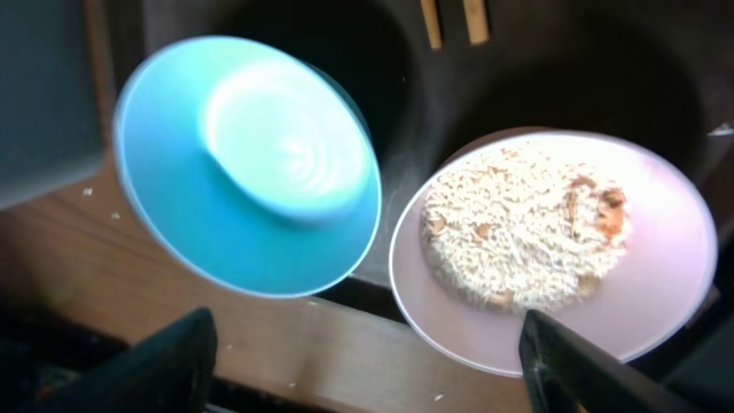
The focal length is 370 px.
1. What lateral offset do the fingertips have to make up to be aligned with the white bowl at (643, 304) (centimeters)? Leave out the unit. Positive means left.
-12.1
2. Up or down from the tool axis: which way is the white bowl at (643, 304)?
down
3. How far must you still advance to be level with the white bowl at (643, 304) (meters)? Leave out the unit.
0.056
